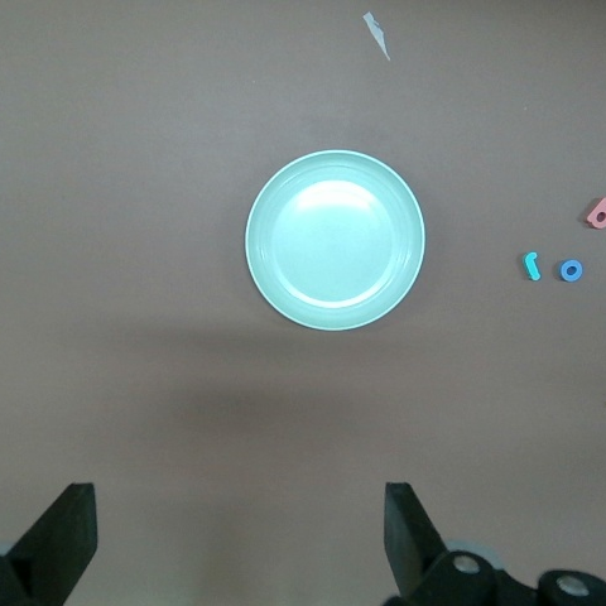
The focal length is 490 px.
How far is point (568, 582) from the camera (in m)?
0.096
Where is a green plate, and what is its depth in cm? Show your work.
Position in the image: (335, 226)
Endpoints: (271, 304), (398, 177)
Apparent size = √((398 - 271)² + (304 - 177)²) = 180 px
Actual size ≈ 19.6 cm
Depth = focal length × actual size / apparent size = 490 × 19.6 / 180 = 53.4 cm
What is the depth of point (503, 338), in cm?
58.3
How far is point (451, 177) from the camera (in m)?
0.552
